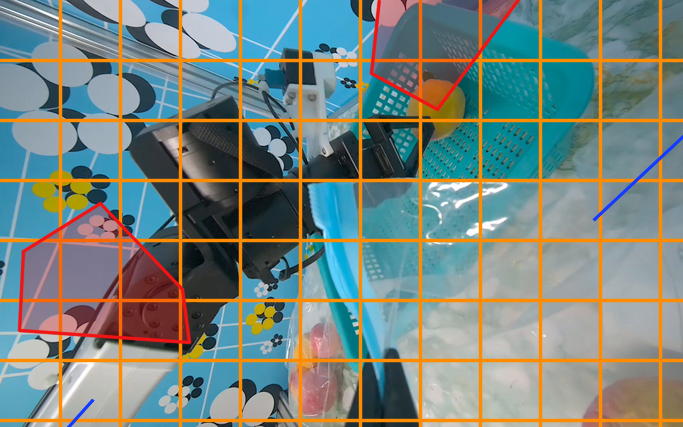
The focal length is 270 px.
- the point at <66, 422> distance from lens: 21.3cm
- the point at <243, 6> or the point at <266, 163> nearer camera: the point at <266, 163>
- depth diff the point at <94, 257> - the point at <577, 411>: 38.4cm
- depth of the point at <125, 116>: 60.3cm
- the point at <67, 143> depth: 56.4cm
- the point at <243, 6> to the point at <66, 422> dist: 51.2cm
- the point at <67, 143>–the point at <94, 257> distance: 20.6cm
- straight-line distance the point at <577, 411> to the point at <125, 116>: 82.9cm
